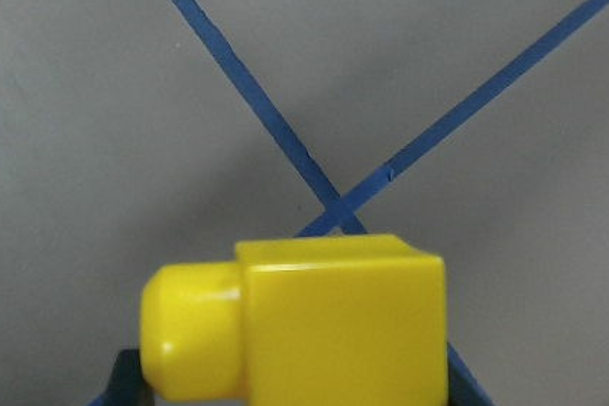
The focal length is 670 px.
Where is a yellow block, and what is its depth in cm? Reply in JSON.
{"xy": [320, 330], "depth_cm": 12.4}
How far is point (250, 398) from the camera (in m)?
0.124
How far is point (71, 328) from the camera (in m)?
0.315
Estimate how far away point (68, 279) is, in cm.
31.3
